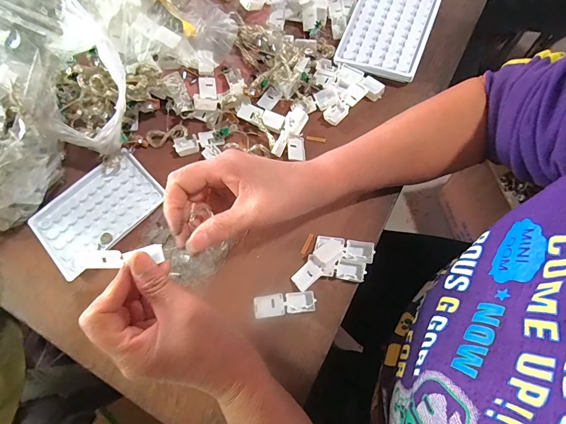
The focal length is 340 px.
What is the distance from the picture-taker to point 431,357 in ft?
0.802

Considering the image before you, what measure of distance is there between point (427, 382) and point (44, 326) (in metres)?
0.350

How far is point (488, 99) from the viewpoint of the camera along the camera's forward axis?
310 millimetres

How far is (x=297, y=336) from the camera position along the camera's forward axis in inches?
12.11

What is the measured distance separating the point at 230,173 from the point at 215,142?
0.152 metres

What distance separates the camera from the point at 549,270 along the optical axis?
0.701ft

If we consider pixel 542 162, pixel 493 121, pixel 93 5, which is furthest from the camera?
pixel 93 5

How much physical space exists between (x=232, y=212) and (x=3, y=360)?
1.283 feet

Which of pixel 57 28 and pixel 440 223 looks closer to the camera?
pixel 57 28

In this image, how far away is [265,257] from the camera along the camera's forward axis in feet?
1.109

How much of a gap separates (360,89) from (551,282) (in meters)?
0.268

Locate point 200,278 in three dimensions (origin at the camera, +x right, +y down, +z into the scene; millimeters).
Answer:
(-82, 66, 336)

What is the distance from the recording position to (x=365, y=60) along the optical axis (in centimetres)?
40.0

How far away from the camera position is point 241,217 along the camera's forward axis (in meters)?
0.243

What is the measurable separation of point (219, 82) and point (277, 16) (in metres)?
0.117

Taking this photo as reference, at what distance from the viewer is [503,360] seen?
0.210 meters

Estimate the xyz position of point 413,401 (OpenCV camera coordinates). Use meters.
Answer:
(0.093, 0.135, 0.242)

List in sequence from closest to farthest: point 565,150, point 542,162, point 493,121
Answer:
point 565,150 → point 542,162 → point 493,121

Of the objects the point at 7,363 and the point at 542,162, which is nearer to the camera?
the point at 542,162

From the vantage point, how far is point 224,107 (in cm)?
38.5

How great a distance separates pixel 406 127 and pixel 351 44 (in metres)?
0.165

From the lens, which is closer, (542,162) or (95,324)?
(95,324)

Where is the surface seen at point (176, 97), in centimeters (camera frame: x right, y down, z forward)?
(-12.4, -13.4, 39.6)
